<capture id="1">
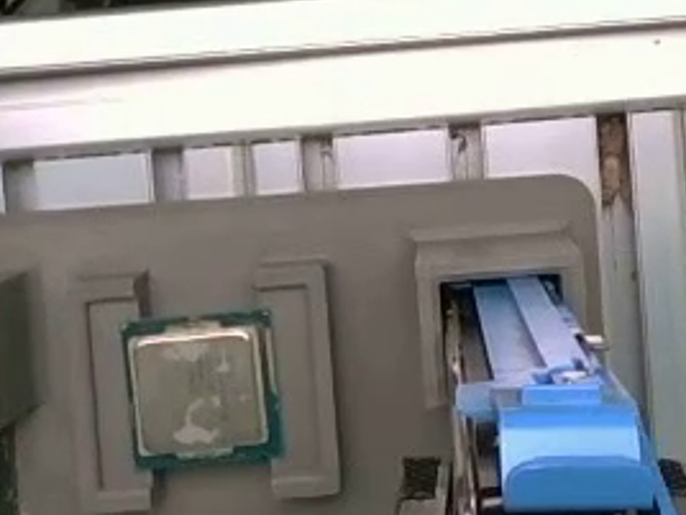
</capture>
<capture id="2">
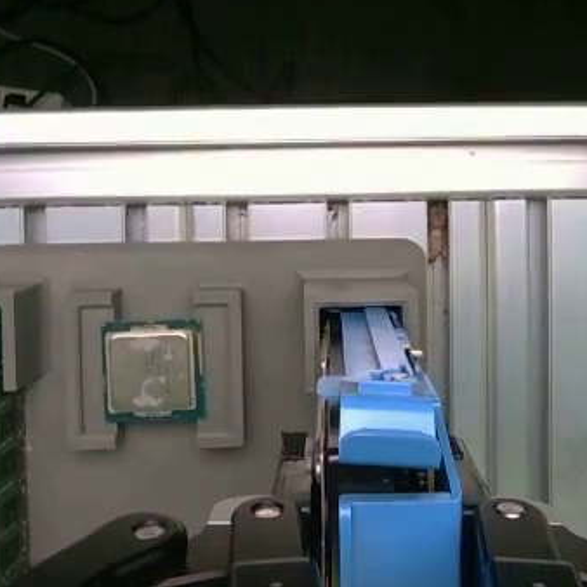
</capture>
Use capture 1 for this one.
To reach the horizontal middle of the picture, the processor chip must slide right.
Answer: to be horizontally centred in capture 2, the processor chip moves right.
